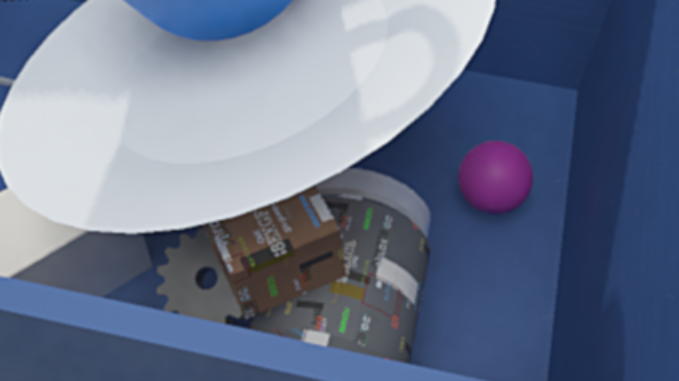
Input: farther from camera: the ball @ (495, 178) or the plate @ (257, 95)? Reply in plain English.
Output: Depth comparison of the ball @ (495, 178) and the plate @ (257, 95): the farther is the ball.
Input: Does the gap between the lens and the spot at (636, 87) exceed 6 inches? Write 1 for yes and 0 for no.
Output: 1
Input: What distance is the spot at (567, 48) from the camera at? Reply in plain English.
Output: Judging by eye, the spot at (567, 48) is 21.5 inches from the camera.
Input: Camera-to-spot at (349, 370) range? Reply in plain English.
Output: The spot at (349, 370) appears at a camera distance of 9.8 inches.
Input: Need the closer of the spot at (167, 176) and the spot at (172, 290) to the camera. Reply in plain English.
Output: Of the two, the spot at (167, 176) and the spot at (172, 290), the one nearest the camera is the spot at (167, 176).
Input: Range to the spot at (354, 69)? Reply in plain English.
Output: The distance between the camera and the spot at (354, 69) comes out to 14.2 inches.
